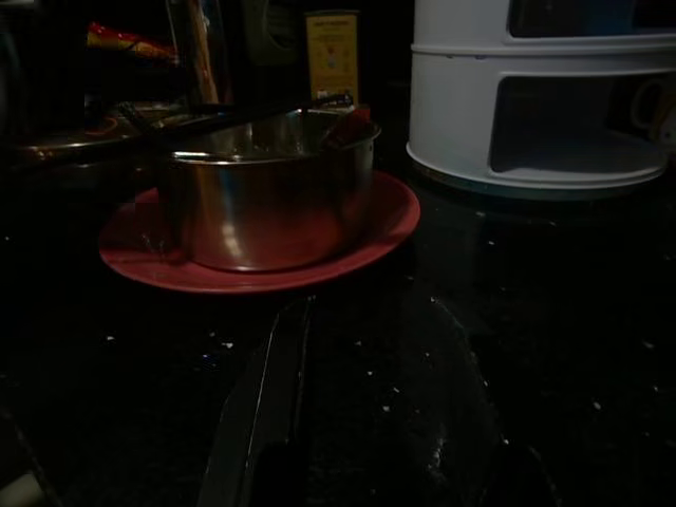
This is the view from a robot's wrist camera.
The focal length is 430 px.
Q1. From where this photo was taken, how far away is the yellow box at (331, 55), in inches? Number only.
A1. 22.8

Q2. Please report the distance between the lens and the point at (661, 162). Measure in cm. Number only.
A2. 36.8

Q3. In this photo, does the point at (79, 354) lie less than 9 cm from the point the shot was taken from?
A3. No

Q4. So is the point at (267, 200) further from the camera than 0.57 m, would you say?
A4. No

